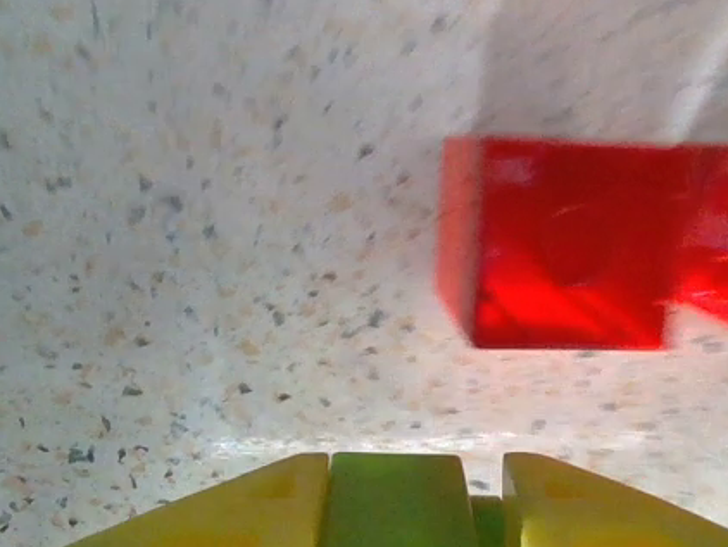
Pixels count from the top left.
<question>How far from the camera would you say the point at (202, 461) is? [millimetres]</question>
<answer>148 millimetres</answer>
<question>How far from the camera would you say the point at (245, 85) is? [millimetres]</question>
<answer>132 millimetres</answer>
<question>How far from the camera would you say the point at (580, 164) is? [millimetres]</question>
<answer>98 millimetres</answer>
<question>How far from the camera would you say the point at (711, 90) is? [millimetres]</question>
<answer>135 millimetres</answer>
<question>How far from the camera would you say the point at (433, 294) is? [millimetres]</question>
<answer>142 millimetres</answer>
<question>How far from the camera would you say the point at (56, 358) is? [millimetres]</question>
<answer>142 millimetres</answer>
